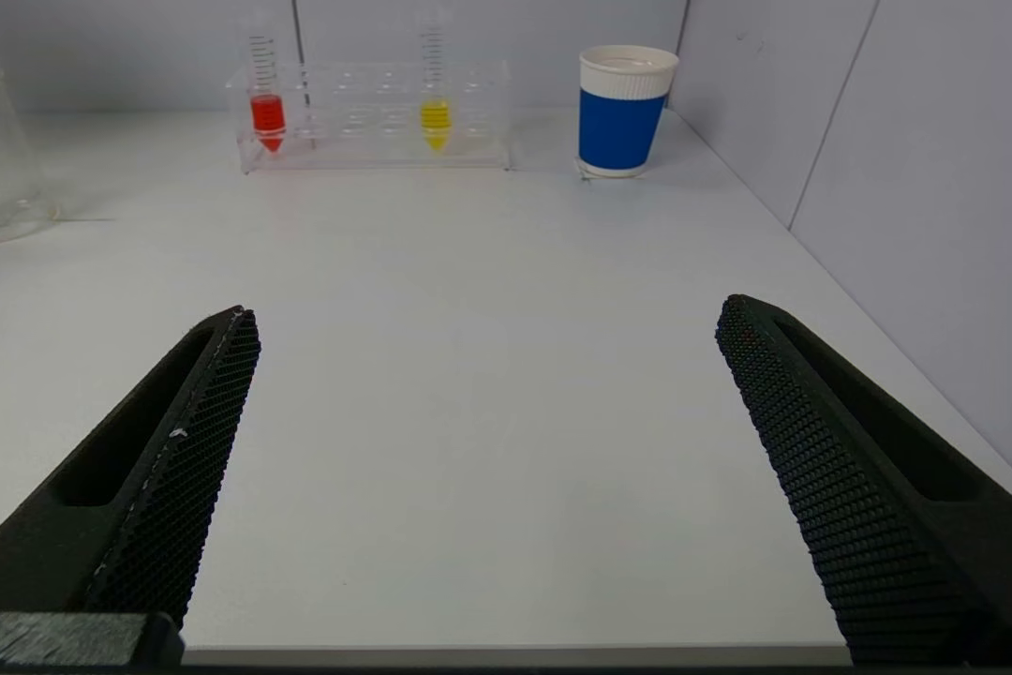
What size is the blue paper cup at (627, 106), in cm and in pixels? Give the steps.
True size ≈ 11.1 cm
Endpoints: (626, 176), (629, 46)
Apparent size = √((629 − 626)² + (176 − 46)²) = 130 px
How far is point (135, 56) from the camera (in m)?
0.641
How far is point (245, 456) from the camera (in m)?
0.278
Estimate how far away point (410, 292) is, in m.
0.382
